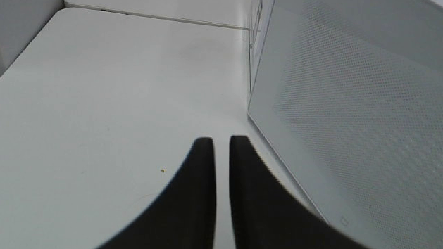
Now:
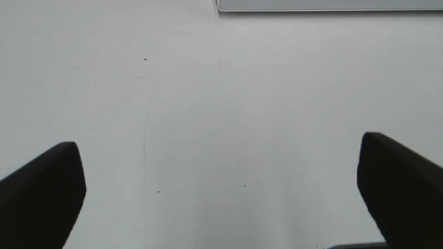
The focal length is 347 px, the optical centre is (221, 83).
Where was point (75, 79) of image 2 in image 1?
[76, 186]
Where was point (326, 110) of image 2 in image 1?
out of view
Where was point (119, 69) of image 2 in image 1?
[129, 179]
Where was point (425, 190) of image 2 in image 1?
on the gripper
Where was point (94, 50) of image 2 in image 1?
[105, 150]
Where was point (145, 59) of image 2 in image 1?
[162, 170]
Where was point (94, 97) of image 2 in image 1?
[93, 214]
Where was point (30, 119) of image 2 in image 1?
[9, 237]
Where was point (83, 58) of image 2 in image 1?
[91, 158]
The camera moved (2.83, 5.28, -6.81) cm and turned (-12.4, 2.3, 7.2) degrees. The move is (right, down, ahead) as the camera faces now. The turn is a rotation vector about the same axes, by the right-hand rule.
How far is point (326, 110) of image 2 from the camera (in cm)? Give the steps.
Match in image 1: out of view, so can't triangulate
Depth ~ 44.0 cm
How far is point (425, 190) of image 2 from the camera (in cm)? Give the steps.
Match in image 1: it moves with the camera, so can't triangulate
Depth ~ 8.7 cm
